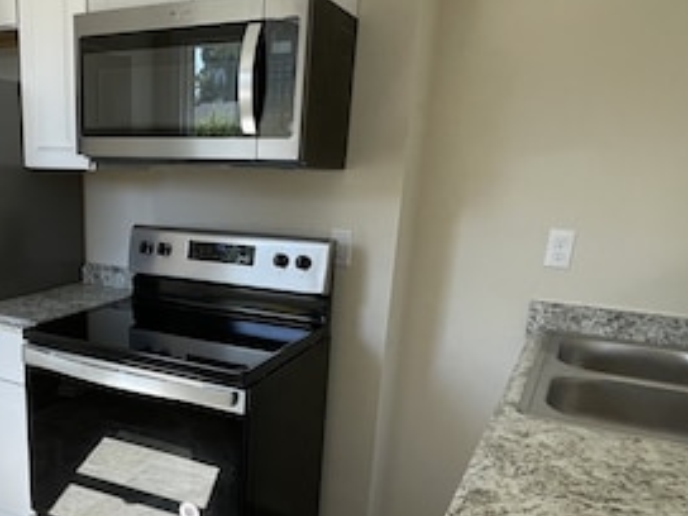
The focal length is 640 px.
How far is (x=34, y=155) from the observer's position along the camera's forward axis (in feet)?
6.95

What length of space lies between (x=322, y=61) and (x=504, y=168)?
0.73 metres

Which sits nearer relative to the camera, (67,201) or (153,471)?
(153,471)

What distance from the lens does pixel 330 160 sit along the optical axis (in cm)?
198

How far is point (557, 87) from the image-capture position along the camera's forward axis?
2170mm

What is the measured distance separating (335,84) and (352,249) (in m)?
0.51

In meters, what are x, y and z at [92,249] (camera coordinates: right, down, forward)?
(-1.05, -0.03, 2.50)

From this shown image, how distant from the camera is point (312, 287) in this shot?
209cm

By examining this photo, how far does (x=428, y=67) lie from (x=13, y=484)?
1.94 meters

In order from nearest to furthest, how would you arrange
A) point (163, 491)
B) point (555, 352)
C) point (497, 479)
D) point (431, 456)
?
point (497, 479)
point (163, 491)
point (555, 352)
point (431, 456)

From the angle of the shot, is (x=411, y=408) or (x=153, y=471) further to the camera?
(x=411, y=408)

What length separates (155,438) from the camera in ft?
5.39

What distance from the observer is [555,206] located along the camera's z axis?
86.4 inches

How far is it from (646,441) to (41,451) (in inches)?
61.4

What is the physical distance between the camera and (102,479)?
67.1 inches

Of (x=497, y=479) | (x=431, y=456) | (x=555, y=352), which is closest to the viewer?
(x=497, y=479)

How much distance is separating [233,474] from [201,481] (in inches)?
4.2

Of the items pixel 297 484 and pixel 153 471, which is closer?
pixel 153 471

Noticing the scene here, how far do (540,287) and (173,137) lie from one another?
1237 mm

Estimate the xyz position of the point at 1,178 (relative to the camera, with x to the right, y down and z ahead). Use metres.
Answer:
(-1.18, -0.28, 2.05)

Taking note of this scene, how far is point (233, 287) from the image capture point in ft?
7.09

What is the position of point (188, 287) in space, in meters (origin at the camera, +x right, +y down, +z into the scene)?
(-0.57, 0.11, 2.22)

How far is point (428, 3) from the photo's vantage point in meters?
2.10
